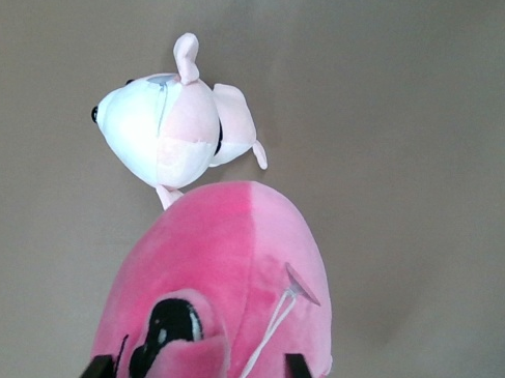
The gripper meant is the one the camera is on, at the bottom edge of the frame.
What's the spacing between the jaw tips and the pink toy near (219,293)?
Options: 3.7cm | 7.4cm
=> 3.7cm
